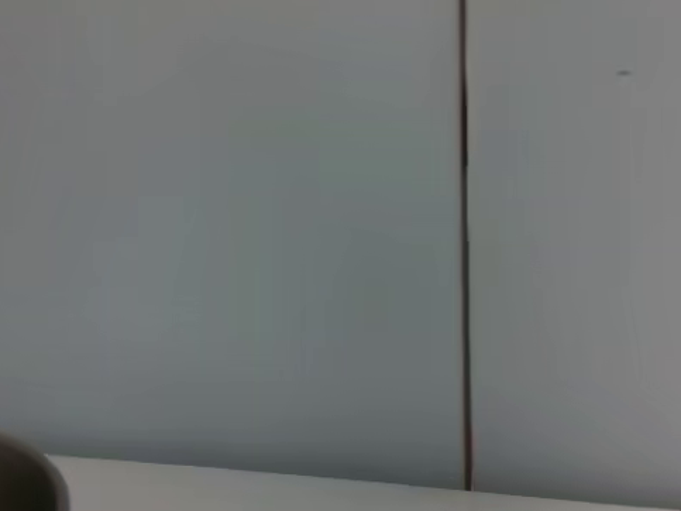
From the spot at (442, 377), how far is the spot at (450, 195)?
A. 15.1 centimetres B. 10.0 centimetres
B.
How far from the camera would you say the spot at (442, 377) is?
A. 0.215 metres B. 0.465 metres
B.
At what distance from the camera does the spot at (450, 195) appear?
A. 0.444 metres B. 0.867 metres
A.
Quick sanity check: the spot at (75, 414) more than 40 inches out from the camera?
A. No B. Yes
A.
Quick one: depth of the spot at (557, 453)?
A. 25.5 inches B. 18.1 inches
B.
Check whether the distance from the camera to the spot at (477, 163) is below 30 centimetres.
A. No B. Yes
A.
